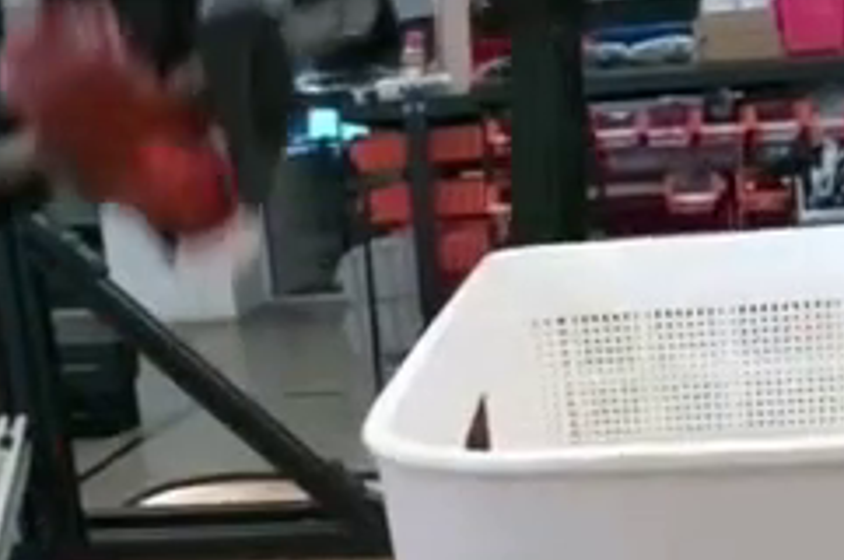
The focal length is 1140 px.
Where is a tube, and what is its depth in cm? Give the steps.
Position in the image: (124, 110)
Edge pixels: (25, 27), (209, 234)
Size in the image = √((209 - 25)² + (234 - 27)²) = 277 px
Actual size ≈ 9.8 cm
Distance = focal length · actual size / size in the image = 1140 · 9.8 / 277 = 40.3 cm
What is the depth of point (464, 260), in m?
2.533
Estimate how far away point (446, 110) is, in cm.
240.8
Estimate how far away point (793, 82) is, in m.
2.040
